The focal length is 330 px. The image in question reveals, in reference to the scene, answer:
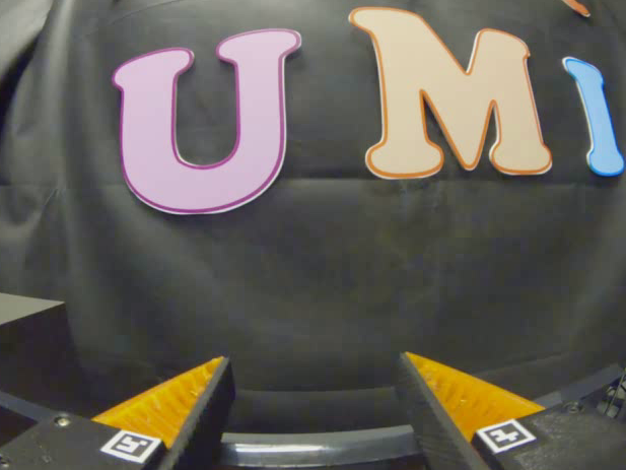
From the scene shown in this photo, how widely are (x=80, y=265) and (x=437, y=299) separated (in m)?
0.43

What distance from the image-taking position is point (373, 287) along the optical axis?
344 millimetres

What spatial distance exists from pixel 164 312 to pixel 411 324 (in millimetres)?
279

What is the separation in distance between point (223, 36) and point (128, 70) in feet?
0.43

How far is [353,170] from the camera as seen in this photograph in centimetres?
33.4

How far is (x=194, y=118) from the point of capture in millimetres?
331

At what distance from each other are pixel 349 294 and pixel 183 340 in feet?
0.66

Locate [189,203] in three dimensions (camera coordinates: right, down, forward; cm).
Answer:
(-13.2, -3.8, 33.6)

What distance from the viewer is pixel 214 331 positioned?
0.35 metres

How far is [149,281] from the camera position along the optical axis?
344 millimetres

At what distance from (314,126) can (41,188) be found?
37.8 cm

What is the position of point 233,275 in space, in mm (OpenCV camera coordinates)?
(-84, 49, 343)

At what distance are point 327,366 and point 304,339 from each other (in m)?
0.05

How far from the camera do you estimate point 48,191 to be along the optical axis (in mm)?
339

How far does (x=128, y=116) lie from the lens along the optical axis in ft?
1.08

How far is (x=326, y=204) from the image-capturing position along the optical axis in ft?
1.10

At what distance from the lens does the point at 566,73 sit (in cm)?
33.6

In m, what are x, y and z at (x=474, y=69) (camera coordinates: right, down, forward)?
(0.192, -0.225, 0.315)
